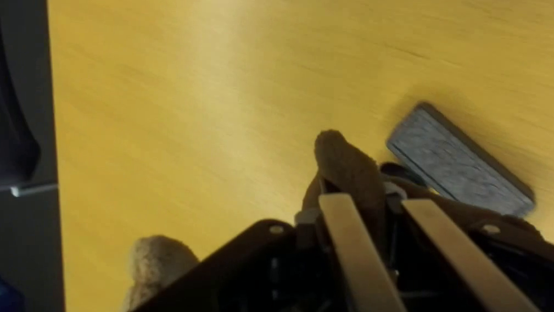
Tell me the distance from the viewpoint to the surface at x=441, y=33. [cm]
35.4 cm

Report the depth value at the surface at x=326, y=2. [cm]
39.7 cm

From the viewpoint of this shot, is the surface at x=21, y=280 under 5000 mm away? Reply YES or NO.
YES

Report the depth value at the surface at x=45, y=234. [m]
2.322 m

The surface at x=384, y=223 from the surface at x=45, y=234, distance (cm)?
260.0 cm

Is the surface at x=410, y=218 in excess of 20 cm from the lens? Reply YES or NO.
NO

